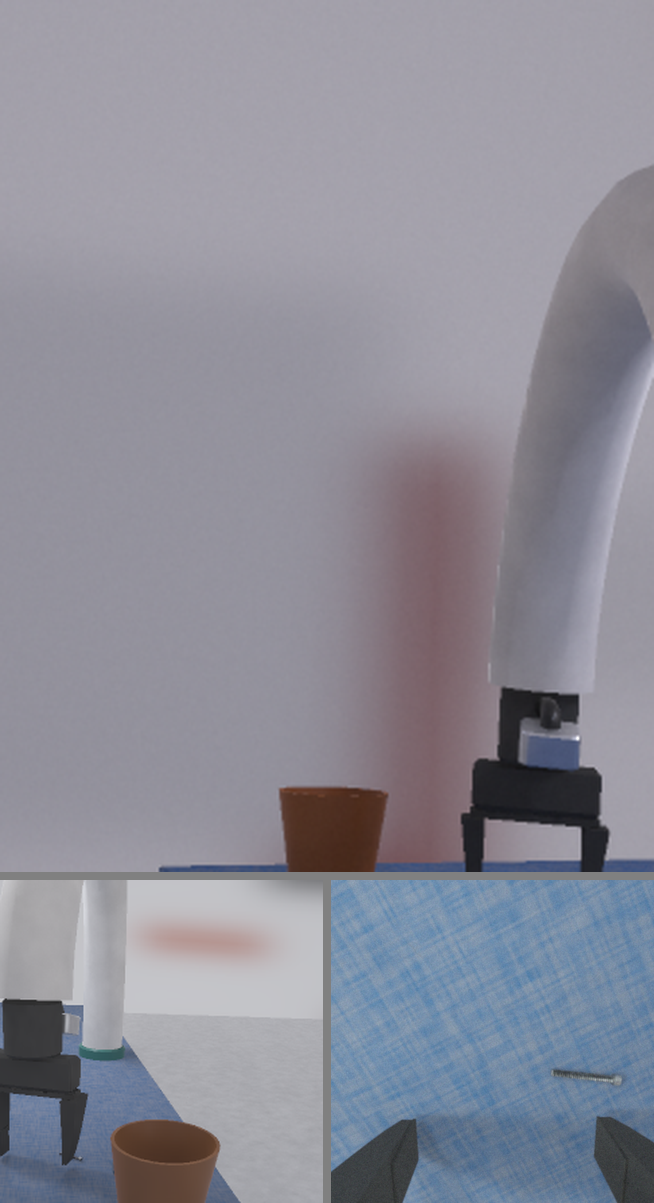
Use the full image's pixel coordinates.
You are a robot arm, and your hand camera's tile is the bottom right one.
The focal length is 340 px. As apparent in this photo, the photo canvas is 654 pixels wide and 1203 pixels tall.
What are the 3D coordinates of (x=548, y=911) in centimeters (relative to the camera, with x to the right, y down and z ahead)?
(1.9, -4.5, 11.6)

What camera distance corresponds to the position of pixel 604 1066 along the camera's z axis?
0.131 metres

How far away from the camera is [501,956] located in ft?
0.391

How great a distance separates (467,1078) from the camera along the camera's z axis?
130mm

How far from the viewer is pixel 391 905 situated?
11.4cm

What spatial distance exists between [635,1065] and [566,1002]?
3.9 centimetres

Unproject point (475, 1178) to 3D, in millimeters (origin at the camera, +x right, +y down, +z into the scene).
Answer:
(-7, 58, 142)

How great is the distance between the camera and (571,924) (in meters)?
0.117

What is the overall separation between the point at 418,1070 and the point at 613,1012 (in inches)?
3.04

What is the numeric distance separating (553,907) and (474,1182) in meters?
0.113

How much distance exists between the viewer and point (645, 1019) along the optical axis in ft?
0.417

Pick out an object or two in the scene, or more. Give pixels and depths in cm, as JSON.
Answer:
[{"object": "bolt", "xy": [589, 1076], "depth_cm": 12.9}]

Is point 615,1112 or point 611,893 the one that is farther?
point 615,1112

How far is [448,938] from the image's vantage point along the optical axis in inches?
4.61

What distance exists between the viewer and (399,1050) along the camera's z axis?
0.127 m
